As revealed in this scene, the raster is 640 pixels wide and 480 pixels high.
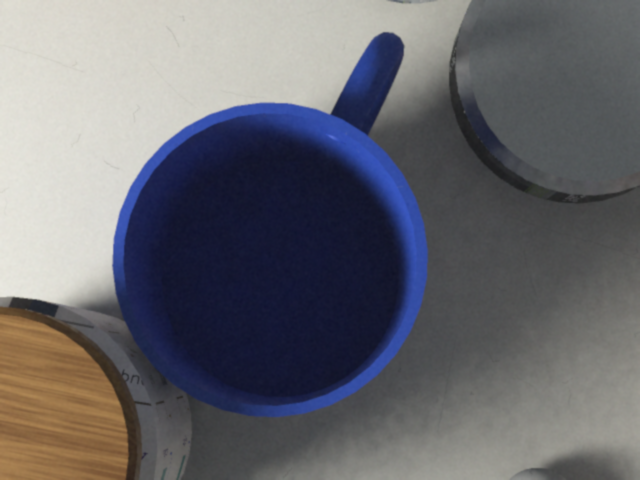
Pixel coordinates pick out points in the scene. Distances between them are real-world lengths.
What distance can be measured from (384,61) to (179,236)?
117mm

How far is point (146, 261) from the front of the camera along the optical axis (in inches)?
19.24

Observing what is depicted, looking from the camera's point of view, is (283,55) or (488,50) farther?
(283,55)

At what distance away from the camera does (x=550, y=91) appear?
1.675ft

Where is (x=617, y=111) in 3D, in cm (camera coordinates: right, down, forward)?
(9.5, -4.1, 51.0)

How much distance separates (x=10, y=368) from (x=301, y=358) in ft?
0.495

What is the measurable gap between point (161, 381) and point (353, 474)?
9.6 cm

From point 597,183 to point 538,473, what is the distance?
0.095 metres

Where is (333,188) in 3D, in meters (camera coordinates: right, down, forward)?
(0.005, -0.017, 0.539)

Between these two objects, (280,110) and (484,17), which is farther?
(484,17)

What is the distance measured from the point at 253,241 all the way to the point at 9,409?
0.153 meters

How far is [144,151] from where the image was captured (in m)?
0.545

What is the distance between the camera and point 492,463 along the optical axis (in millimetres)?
536

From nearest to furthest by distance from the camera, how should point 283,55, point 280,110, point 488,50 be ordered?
point 280,110, point 488,50, point 283,55

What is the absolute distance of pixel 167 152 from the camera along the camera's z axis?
0.435m

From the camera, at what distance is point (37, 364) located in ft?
1.321

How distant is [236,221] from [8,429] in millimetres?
156

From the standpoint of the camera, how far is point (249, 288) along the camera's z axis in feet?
1.761

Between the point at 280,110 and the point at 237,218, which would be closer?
the point at 280,110

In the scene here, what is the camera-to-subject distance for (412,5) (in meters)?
0.548

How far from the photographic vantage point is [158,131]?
1.788 ft

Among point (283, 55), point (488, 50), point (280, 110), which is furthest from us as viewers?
point (283, 55)

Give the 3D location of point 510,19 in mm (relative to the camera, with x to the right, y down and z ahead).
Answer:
(61, -71, 512)
